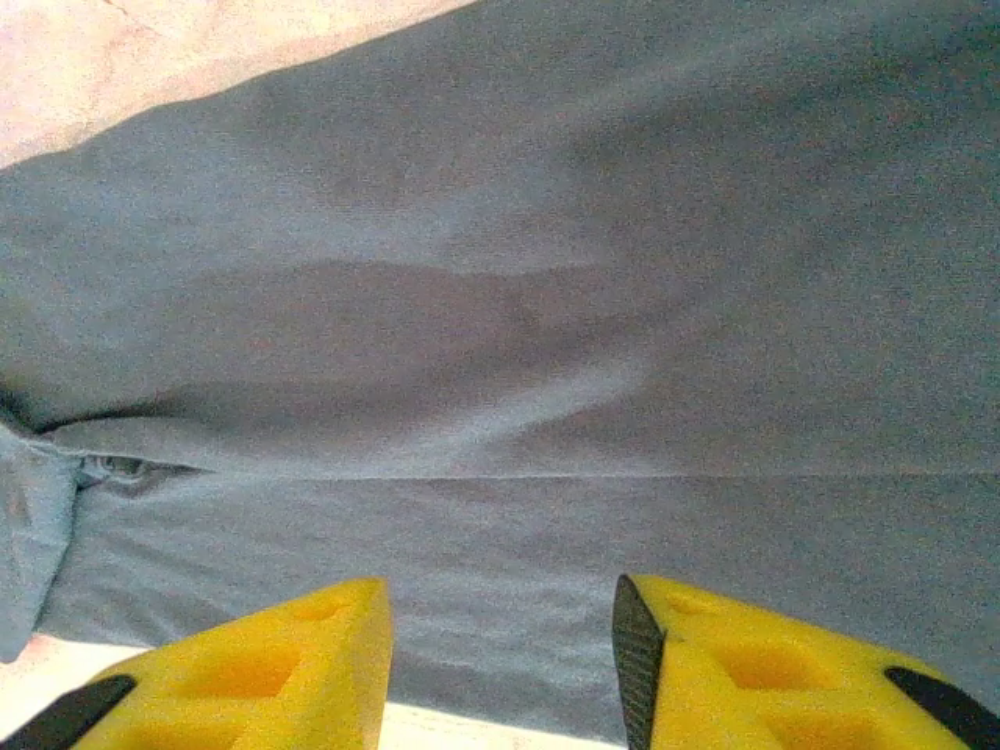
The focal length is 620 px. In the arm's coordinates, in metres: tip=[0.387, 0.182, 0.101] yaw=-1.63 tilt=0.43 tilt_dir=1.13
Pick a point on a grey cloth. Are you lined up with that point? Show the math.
Grey cloth: pixel (522, 257)
Where the gripper would land: (624, 413)
Error right in the image: about -0.030 m
Error up in the image: about 0.042 m
Image right, in the arm's axes = (cos(yaw), sin(yaw)) = (cos(-1.63), sin(-1.63)) = (-0.059, -0.998)
Image up, in the arm's axes = (-sin(yaw), cos(yaw)) = (0.998, -0.059)
Move = error right * image right + error up * image up = -0.030 * (-0.059, -0.998) + 0.042 * (0.998, -0.059) = (0.044, 0.027) m
Goal = tip + move = (0.387, 0.182) + (0.044, 0.027) = (0.431, 0.209) m
Distance to move = sqrt(0.044^2 + 0.027^2) = 0.052 m
Lined up (within 0.02 m)? 0.052 >= 0.02, so no
